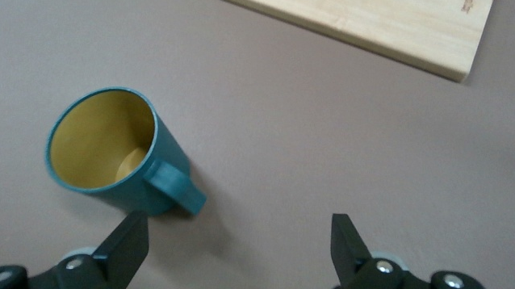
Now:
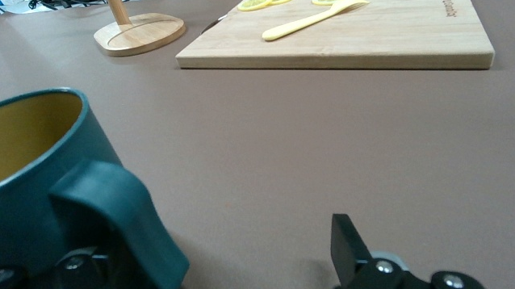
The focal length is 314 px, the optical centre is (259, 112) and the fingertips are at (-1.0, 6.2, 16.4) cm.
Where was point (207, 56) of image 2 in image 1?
out of view
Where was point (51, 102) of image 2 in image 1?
[128, 99]
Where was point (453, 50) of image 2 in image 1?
[439, 60]
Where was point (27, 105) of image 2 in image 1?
[111, 98]
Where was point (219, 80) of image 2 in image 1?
[244, 23]
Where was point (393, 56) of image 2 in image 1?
[391, 50]
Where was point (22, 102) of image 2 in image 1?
[106, 94]
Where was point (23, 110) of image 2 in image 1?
[109, 103]
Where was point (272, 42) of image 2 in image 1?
out of view
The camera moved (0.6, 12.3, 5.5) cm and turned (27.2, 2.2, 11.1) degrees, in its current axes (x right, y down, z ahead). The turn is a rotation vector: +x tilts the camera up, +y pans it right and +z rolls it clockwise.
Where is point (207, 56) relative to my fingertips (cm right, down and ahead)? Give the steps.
Match in image 1: out of view, so can't triangulate
Depth by eye ~ 36.9 cm
Right of the camera = (x - centre x) * depth / focal length = (207 - 259) * 36.9 / 314 = -6.1 cm
Down from the camera = (y - centre y) * depth / focal length = (56 - 112) * 36.9 / 314 = -6.6 cm
Offset = (right, down, depth) - fingertips = (-6.1, -6.6, 36.9) - (-1.0, 6.2, 16.4) = (-5.1, -12.8, 20.5) cm
Between the fingers? no
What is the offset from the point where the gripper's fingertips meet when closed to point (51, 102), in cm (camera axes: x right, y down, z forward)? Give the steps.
Match in image 1: (128, 99)
Lens distortion: small
With the camera's turn undone = (128, 99) rotated by (-27.2, -2.2, -11.1) degrees = (112, 290)
Disparity in y = 290 - 102 = 188 px
Pixels from centre = 290 - 112 = 178 px
Depth = (focal length * move down - pixels from centre * move ahead) / disparity = (314 * 12.3 - 178 * 5.5) / 188 = (3862.2 - 979) / 188 = 2883.2 / 188 = 15.3 cm
Right of the camera ~ -10.3 cm
Down from the camera ~ -0.5 cm
Offset = (right, down, depth) - fingertips = (-10.3, -0.5, 15.3) - (-1.0, 6.2, 16.4) = (-9.3, -6.7, -1.1) cm
Between the fingers? no
